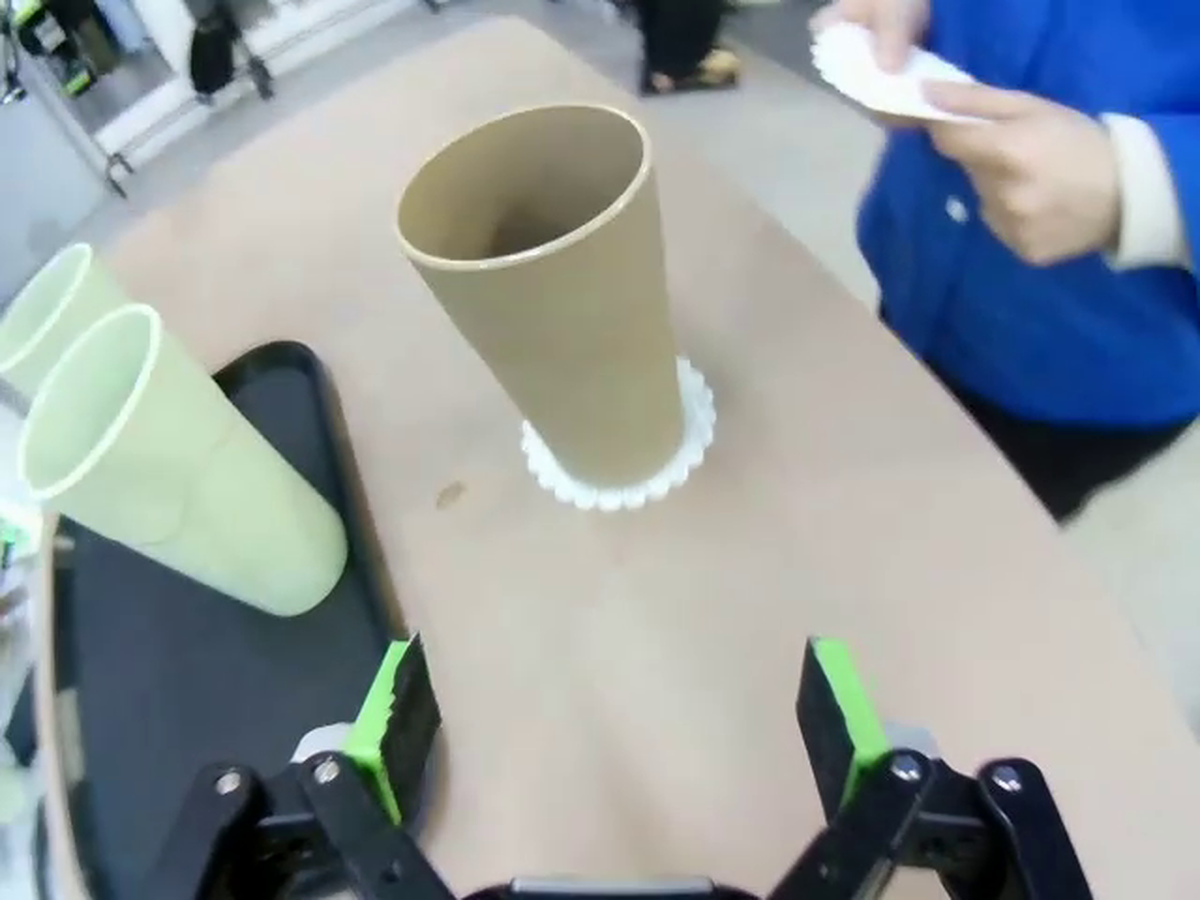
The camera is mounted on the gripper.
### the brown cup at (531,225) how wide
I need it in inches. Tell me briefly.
Just about 2.8 inches.

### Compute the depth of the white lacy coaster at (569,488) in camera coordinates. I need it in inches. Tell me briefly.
I'd estimate 12.6 inches.

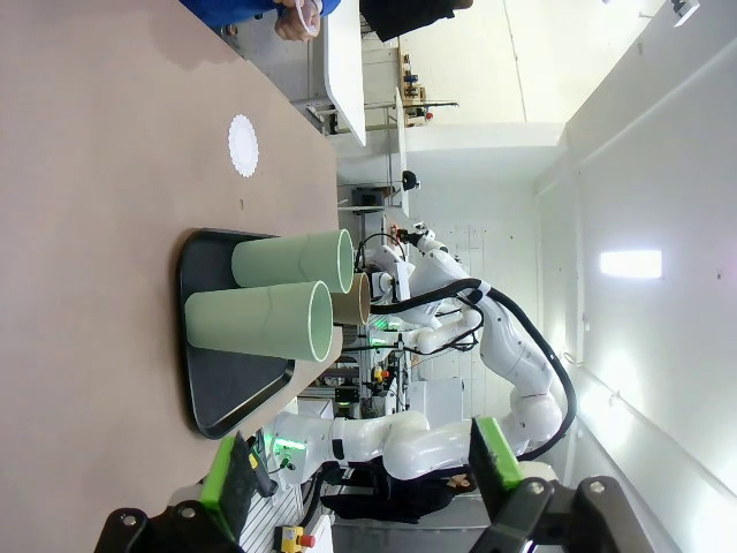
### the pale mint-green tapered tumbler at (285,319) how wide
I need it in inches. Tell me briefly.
Just about 2.7 inches.

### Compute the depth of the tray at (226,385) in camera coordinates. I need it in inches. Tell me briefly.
I'd estimate 21.0 inches.

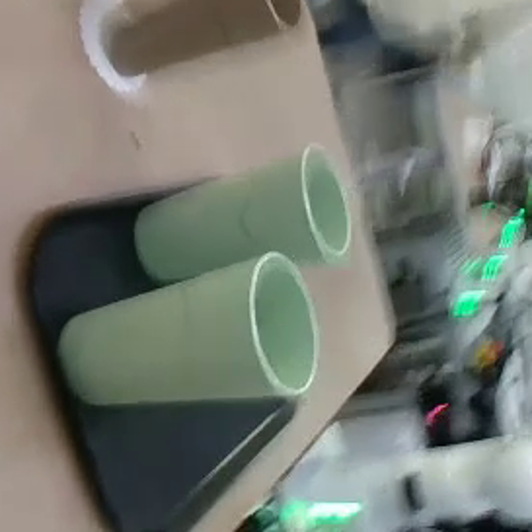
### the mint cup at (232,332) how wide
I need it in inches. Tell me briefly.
Just about 2.8 inches.

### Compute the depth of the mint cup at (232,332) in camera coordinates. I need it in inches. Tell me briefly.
I'd estimate 15.2 inches.

